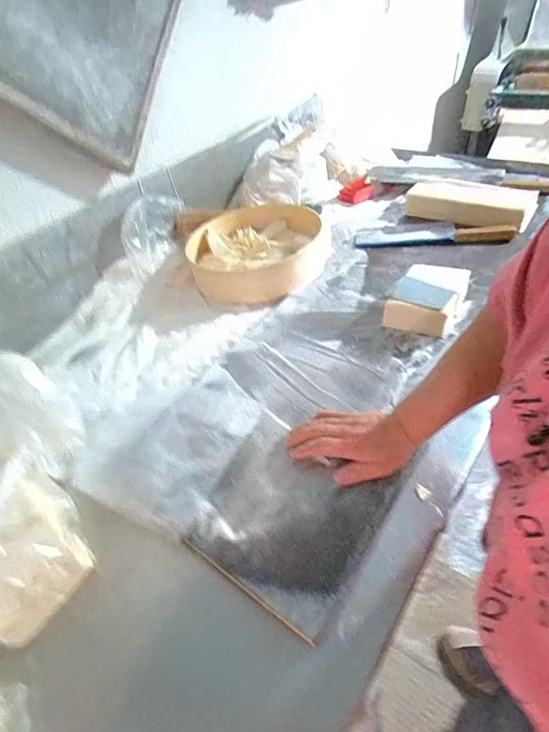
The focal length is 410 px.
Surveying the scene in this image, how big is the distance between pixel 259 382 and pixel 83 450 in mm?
281

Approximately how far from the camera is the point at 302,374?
676 millimetres

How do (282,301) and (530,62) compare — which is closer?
(282,301)

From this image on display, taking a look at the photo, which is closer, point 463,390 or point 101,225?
point 463,390

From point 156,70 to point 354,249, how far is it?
0.657m

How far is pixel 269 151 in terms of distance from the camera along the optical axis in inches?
49.82

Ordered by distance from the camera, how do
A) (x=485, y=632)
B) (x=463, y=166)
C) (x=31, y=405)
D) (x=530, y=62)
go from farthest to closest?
(x=530, y=62)
(x=463, y=166)
(x=31, y=405)
(x=485, y=632)

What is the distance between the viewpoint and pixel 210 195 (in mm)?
1258

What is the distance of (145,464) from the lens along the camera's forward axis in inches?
22.77

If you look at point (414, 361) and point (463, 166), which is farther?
point (463, 166)

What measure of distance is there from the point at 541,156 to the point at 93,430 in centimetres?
258.8

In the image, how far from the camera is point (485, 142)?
2344mm

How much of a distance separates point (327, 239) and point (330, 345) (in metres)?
0.556

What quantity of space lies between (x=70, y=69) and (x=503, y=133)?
237.6 cm

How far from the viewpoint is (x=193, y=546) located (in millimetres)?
487

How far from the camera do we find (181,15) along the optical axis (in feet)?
3.365

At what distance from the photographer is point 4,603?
42.2cm

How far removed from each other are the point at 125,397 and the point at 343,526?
16.36 inches

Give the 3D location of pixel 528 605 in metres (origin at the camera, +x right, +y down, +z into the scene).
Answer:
(0.149, 0.140, 0.241)

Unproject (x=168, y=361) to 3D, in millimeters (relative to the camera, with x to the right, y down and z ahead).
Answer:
(-198, -8, 769)

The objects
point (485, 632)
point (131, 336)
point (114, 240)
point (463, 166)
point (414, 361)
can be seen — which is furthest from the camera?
point (463, 166)

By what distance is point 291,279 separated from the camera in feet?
2.776

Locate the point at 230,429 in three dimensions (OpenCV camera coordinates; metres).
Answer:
(-0.065, 0.094, 0.607)
